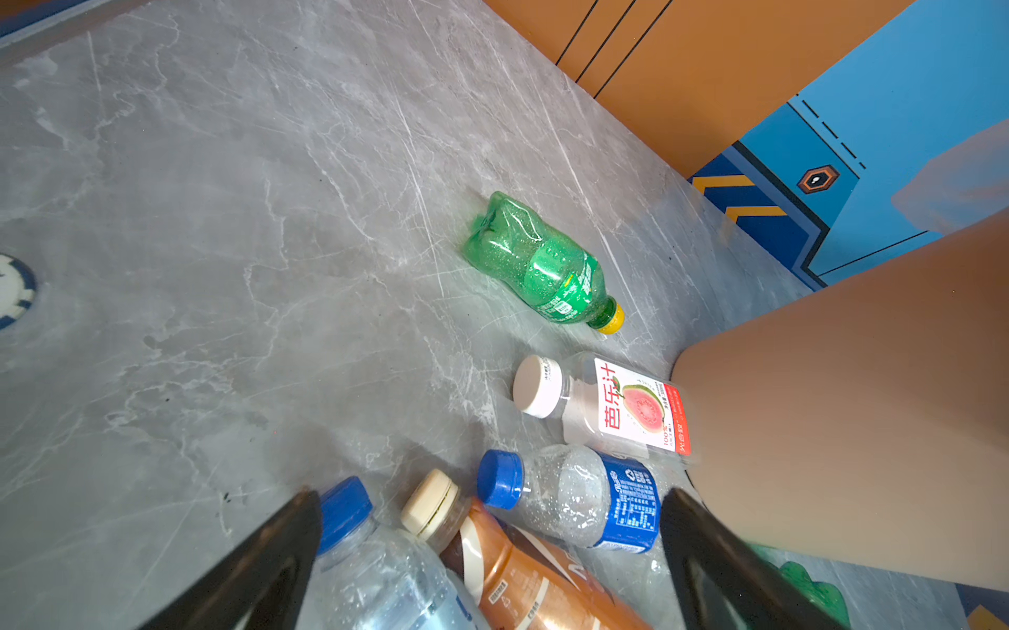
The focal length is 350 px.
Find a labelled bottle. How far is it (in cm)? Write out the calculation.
Location: (516, 248)
Endpoints: (526, 302), (571, 239)
Apparent size = √((571 - 526)² + (302 - 239)²) = 77 px
Real size ≈ 5.8 cm
Distance = focal length · real size / apparent size = 350 · 5.8 / 77 = 26.4 cm
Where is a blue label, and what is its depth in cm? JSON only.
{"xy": [632, 519], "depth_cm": 22.0}
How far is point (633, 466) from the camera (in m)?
0.241
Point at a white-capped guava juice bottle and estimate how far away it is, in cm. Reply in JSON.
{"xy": [607, 408], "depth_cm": 25.3}
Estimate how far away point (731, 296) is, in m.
0.500
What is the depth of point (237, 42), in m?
0.273
